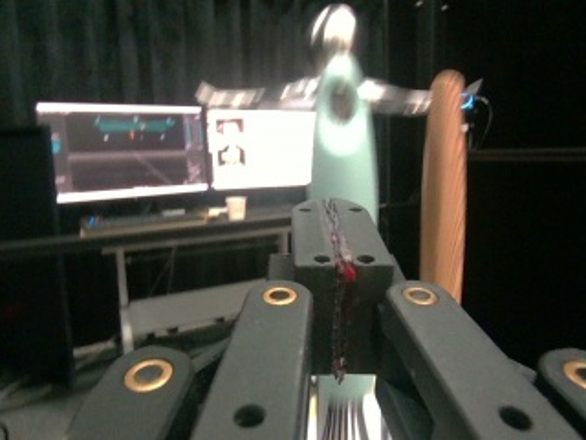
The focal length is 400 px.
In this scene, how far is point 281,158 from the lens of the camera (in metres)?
1.838

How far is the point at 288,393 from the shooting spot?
2.03 inches

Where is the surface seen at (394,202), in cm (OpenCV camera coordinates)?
(40.9, -7.0, 160.8)

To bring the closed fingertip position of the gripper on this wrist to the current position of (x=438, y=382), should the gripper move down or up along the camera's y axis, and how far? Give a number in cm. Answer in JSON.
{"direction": "down", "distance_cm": 2.0}

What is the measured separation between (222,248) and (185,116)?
690 millimetres

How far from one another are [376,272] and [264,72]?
7.498 ft

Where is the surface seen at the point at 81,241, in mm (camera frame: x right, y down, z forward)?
(-543, 54, 1012)

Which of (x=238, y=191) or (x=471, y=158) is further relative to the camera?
(x=238, y=191)

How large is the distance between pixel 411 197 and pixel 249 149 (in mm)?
719

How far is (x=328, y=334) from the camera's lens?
3.33 inches

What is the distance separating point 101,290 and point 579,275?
6.362ft

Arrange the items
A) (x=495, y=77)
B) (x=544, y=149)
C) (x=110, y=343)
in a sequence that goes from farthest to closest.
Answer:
(x=110, y=343) > (x=495, y=77) > (x=544, y=149)

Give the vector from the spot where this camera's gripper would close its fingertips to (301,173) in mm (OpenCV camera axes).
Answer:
(30, -225, 1793)

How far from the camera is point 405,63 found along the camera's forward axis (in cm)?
151.4

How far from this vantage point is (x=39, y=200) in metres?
1.420

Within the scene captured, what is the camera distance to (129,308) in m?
1.638

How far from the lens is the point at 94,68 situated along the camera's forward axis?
1810mm

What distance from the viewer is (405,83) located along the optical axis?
5.007ft

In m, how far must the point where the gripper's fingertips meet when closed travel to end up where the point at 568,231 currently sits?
1.394

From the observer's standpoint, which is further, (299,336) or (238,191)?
(238,191)

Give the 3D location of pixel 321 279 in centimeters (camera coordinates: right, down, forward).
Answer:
(0.6, 1.2, 8.1)

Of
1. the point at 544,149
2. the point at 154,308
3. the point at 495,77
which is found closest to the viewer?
the point at 544,149

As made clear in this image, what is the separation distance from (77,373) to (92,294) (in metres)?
0.363

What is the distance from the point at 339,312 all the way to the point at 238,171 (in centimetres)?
170.5

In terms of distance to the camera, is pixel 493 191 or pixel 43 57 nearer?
pixel 493 191

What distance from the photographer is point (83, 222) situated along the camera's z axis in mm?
1459

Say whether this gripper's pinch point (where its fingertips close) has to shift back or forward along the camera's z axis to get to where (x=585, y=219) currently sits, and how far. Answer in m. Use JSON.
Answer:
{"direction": "forward", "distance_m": 1.071}
